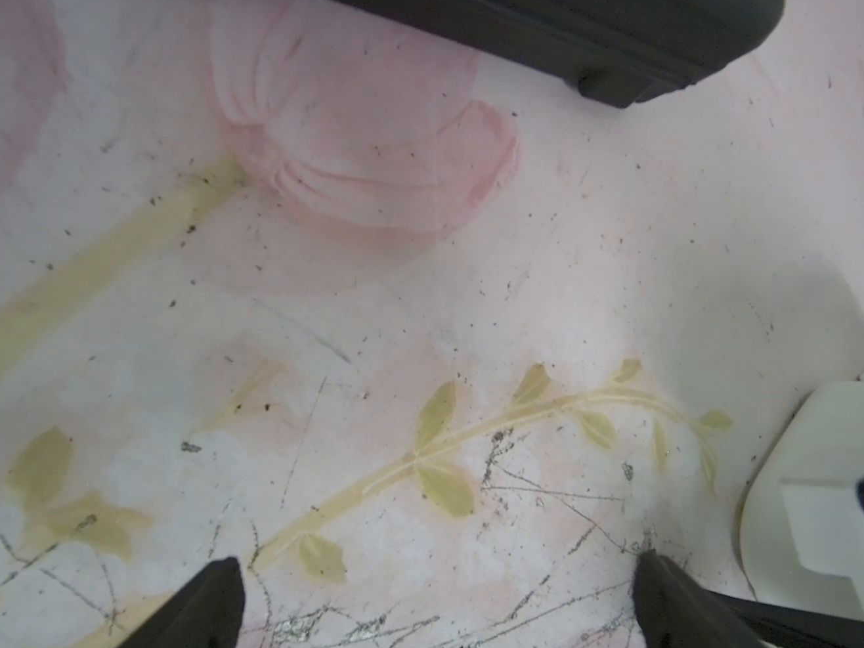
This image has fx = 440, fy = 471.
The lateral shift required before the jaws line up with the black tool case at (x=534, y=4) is 2.9 centimeters right.
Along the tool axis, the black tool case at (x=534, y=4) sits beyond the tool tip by 9.9 centimeters.
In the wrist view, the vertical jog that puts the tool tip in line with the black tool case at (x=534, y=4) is 11.1 centimeters up.
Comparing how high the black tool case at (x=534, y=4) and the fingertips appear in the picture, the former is higher.
